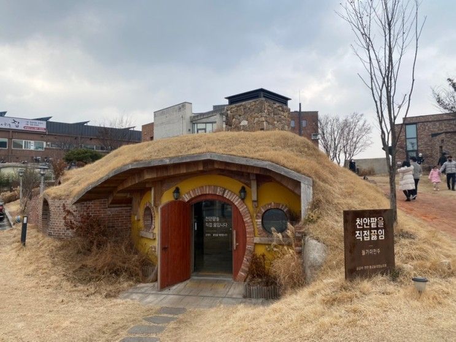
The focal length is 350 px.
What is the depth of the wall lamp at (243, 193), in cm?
857.0
